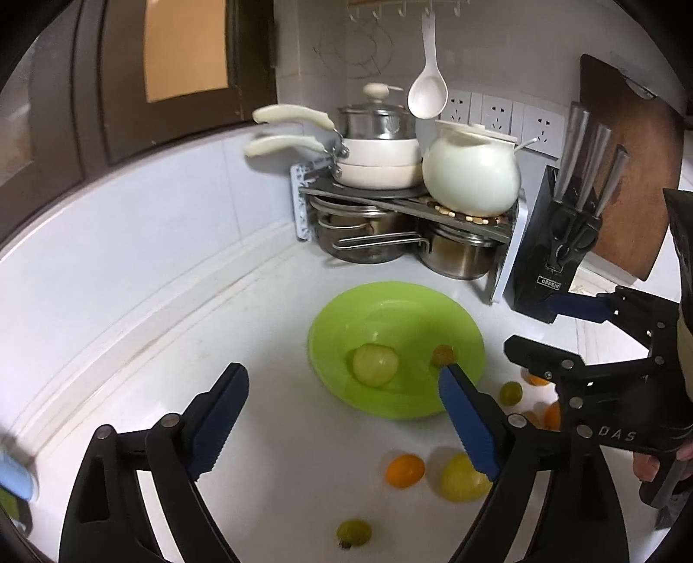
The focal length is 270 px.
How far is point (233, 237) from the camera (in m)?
0.43
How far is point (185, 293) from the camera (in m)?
0.37
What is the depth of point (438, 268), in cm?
45.0
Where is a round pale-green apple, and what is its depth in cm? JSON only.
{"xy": [375, 365], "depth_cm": 26.3}
